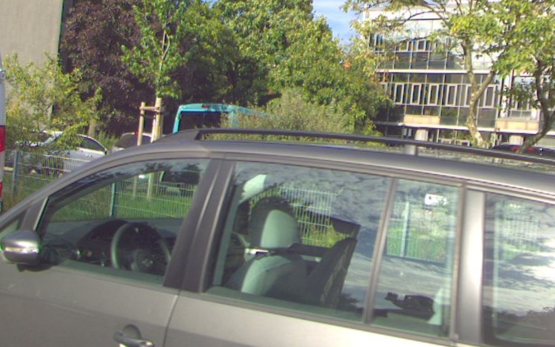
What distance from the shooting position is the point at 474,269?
6.15ft

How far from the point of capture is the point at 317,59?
42806 millimetres

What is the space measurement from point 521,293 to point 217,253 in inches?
42.6

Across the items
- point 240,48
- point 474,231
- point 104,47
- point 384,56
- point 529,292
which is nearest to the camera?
point 474,231

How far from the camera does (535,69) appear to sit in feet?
21.3

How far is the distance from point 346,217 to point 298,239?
0.59m

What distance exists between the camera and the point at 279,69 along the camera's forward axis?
1714 inches

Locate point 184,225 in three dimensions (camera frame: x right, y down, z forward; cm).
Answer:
(-32, 18, 235)

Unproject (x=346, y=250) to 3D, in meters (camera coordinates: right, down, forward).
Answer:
(0.33, 0.35, 3.13)

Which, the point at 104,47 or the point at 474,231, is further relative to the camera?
the point at 104,47

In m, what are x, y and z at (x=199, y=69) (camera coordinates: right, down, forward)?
(-4.77, -6.19, 41.88)

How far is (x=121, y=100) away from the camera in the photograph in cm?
3419

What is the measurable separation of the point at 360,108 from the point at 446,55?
35.4 metres

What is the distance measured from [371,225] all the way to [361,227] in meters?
0.13

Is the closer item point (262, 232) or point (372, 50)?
point (262, 232)

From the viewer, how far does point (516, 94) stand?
842 cm

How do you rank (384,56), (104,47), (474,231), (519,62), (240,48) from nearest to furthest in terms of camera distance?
(474,231)
(519,62)
(384,56)
(104,47)
(240,48)

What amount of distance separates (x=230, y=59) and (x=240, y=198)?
3997 cm

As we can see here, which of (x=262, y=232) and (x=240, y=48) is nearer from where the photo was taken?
(x=262, y=232)

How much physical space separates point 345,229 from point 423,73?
46681mm

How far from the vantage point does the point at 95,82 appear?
33.2 metres

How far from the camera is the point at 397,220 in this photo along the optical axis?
7.06 feet

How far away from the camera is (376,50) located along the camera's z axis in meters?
9.25
